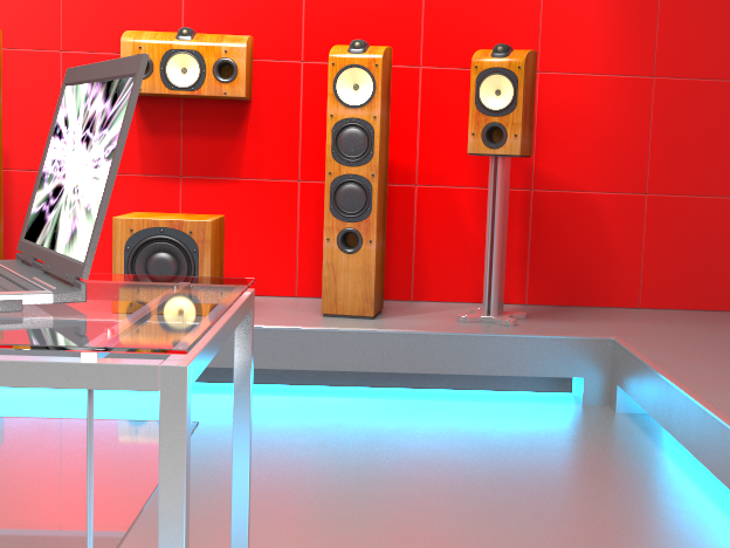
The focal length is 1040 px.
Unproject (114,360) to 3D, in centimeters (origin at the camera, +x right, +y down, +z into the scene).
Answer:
(-23, 8, 97)

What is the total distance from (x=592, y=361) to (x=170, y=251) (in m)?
1.60

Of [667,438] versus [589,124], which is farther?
[589,124]

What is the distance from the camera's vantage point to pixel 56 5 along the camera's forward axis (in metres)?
4.37

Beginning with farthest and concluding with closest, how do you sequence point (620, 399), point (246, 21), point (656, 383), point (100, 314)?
point (246, 21), point (620, 399), point (656, 383), point (100, 314)

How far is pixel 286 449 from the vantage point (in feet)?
10.1

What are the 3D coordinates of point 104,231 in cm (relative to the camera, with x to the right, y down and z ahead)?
(-110, -18, 447)

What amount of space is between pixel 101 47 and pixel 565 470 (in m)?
2.67

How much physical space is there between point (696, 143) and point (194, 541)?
117 inches

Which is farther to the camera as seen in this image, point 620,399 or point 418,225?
point 418,225

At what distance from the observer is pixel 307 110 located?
14.5ft

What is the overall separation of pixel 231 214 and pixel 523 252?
127cm

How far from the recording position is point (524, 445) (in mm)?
3187

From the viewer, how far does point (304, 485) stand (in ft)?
9.03

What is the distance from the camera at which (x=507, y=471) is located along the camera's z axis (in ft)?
9.57

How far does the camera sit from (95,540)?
105 cm

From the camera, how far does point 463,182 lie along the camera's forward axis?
4435 mm

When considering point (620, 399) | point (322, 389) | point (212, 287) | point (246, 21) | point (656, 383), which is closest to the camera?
point (212, 287)

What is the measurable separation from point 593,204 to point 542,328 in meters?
0.82

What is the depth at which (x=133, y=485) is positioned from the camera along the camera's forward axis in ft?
4.01

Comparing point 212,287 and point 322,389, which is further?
point 322,389

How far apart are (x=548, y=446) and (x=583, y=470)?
242 mm

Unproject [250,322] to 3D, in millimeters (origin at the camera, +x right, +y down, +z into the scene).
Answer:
(-161, 69, 1483)
